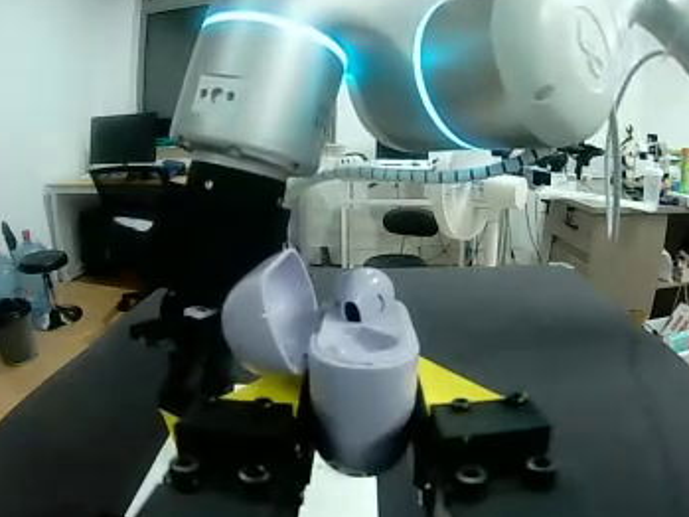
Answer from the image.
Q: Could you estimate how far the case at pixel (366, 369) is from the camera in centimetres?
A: 8.5 centimetres.
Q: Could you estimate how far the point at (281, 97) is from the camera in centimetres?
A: 20.4 centimetres.
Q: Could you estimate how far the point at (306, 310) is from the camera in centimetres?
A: 11.1 centimetres.
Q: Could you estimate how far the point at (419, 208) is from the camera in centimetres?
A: 211.5 centimetres.
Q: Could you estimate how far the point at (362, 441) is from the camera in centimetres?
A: 9.1 centimetres.
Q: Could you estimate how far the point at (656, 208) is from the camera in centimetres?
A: 126.4 centimetres.
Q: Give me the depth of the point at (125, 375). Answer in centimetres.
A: 37.2 centimetres.
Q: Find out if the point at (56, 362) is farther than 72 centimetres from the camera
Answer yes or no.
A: Yes.
